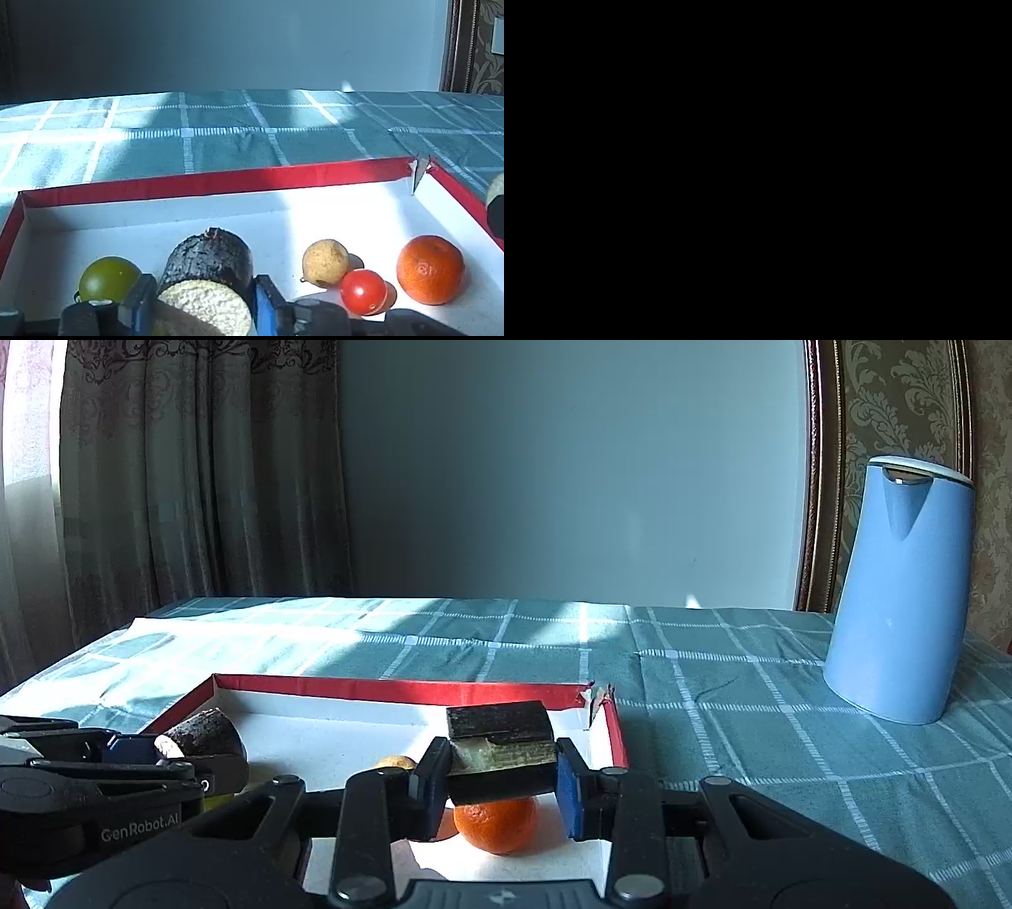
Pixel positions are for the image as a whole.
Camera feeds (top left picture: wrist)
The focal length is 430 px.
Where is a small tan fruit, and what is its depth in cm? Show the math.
Position in the image: (325, 264)
Edge pixels: (325, 239), (325, 287)
Size in pixels = 287 - 239 = 48 px
True size ≈ 2.8 cm
Depth = focal length × true size / size in pixels = 430 × 2.8 / 48 = 25.1 cm
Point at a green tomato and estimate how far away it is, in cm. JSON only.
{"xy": [107, 278], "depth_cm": 20.7}
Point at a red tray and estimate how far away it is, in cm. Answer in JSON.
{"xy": [191, 183], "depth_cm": 30.1}
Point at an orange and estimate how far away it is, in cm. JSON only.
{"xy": [429, 269], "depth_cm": 21.5}
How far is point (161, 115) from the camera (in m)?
0.516
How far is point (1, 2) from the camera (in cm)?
108.4
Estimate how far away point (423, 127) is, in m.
0.483
